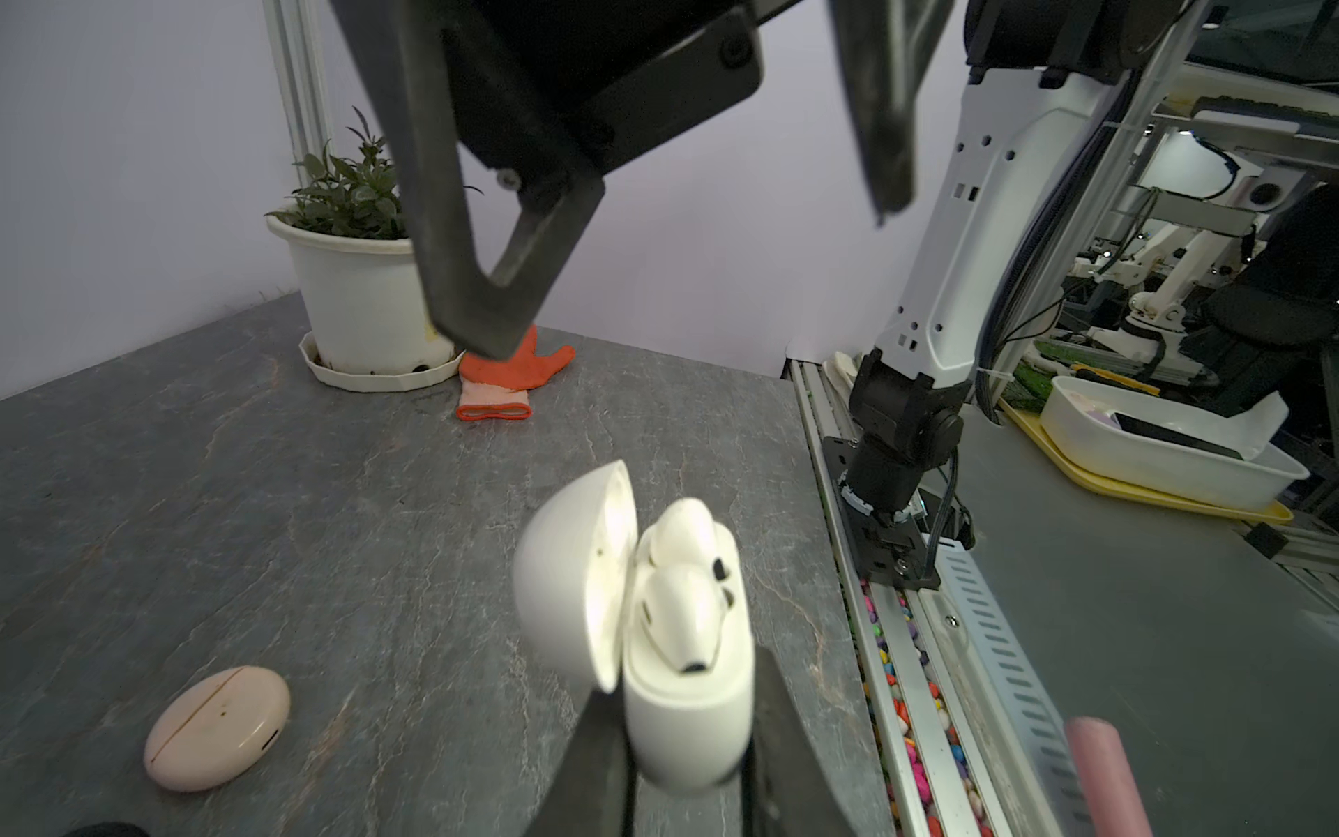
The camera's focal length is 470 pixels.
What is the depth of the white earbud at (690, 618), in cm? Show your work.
Physical size ≈ 1.4 cm
Edges: (637, 609), (722, 624)
Apparent size = √((722 - 637)² + (624 - 609)²) = 86 px
Depth = focal length × physical size / apparent size = 470 × 1.4 / 86 = 7.7 cm
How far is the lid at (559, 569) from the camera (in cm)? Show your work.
Physical size ≈ 1.9 cm
Edges: (513, 563), (626, 578)
Apparent size = √((626 - 513)² + (578 - 563)²) = 114 px
Depth = focal length × physical size / apparent size = 470 × 1.9 / 114 = 7.8 cm
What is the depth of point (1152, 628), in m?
0.40
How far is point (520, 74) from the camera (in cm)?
11.1
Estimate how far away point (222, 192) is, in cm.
56.2
